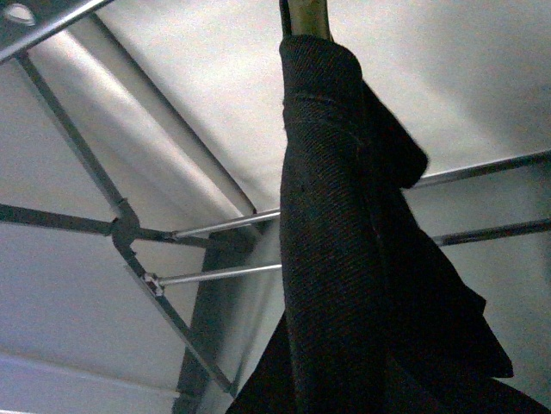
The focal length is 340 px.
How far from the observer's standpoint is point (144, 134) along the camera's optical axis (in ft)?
4.096

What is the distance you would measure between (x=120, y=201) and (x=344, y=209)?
41.55 inches

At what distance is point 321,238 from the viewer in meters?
0.075

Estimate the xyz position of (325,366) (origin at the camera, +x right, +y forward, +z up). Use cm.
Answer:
(1.0, 6.8, -3.1)

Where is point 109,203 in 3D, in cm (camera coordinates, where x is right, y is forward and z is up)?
(-48.7, 100.1, 2.2)

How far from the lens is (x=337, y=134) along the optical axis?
0.085 metres

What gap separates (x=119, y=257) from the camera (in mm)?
1010

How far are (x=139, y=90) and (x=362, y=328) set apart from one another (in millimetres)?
1243

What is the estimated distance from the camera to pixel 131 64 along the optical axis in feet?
3.647

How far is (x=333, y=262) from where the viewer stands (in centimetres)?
7.3

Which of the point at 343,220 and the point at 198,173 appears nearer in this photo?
the point at 343,220

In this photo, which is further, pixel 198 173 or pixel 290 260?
pixel 198 173

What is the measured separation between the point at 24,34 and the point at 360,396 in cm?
32.5

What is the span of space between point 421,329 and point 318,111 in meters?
0.080

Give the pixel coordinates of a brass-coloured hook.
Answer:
(303, 15)

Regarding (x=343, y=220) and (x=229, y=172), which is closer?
(x=343, y=220)

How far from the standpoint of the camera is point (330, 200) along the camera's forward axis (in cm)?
7.7

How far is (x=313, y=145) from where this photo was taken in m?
0.083
